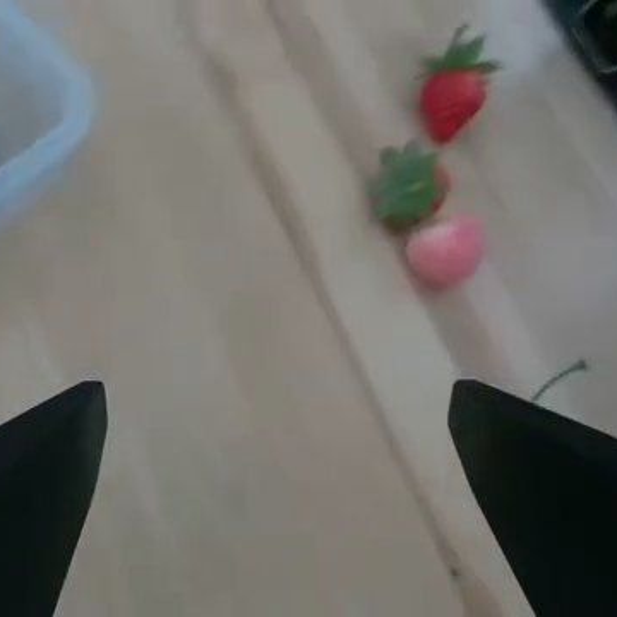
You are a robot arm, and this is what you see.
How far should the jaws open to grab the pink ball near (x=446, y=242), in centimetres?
3.3 cm
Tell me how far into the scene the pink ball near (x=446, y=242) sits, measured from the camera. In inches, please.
9.7 in
